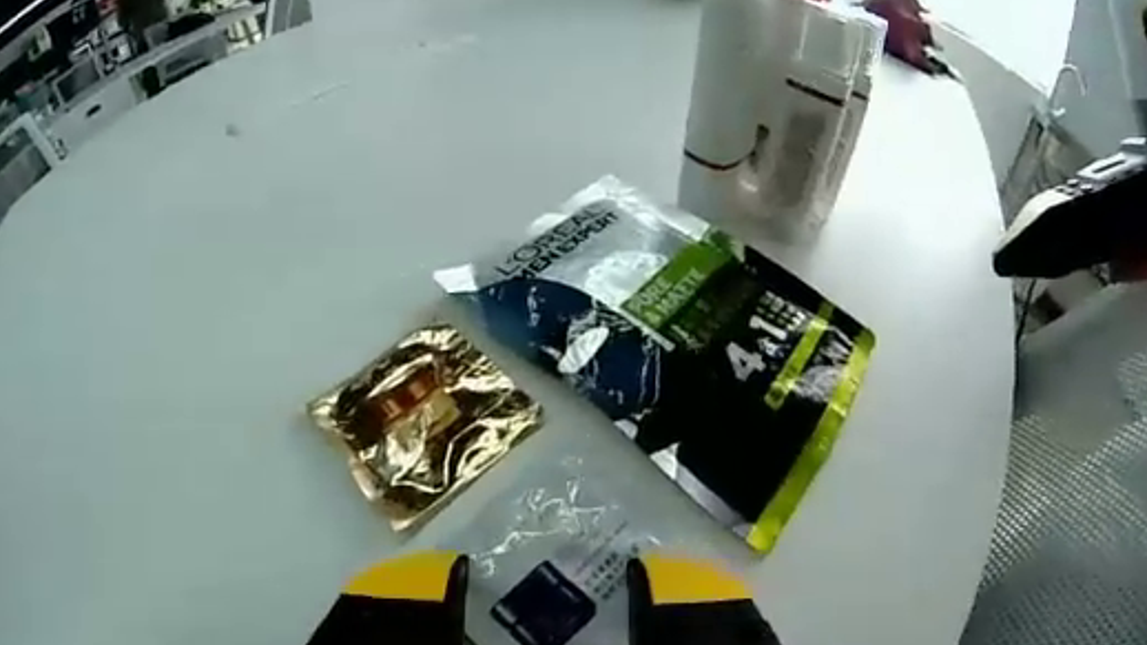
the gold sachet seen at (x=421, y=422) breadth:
6.2 cm
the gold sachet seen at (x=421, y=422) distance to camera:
15.5 cm
